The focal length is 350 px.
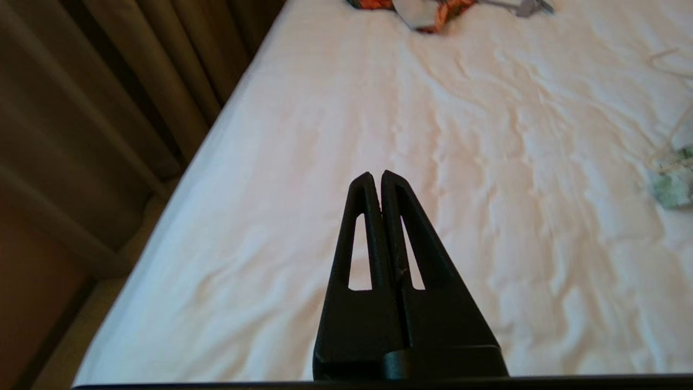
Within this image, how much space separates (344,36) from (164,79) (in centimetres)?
73.3

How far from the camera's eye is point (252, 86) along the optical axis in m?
0.717

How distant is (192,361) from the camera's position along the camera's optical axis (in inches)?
14.18

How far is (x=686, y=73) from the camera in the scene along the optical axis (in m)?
0.547

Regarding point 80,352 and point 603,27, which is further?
point 80,352

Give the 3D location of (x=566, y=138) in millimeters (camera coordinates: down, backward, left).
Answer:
(-86, -504, -323)

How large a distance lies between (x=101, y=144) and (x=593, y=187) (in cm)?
132.8

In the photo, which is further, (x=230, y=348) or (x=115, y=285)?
(x=115, y=285)

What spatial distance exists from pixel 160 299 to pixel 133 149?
1062 millimetres

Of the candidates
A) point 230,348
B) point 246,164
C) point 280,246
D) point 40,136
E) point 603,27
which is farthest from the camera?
point 40,136

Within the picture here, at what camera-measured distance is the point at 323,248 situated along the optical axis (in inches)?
17.17

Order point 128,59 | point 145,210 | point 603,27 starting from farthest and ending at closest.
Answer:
point 145,210 > point 128,59 > point 603,27

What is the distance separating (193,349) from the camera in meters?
0.368

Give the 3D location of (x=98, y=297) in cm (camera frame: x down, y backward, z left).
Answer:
(34.7, -118.1, 85.1)

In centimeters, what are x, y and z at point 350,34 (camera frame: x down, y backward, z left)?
(-37.4, -79.9, -1.1)

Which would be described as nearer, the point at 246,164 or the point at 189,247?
the point at 189,247

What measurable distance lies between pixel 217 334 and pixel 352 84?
49.7cm

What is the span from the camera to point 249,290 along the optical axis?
0.406 metres

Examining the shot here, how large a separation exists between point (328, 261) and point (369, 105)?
0.321 m

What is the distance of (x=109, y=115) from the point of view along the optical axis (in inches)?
45.82

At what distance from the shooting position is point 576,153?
0.483m

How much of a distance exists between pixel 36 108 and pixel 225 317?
0.978 m

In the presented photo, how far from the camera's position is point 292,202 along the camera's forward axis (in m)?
0.494
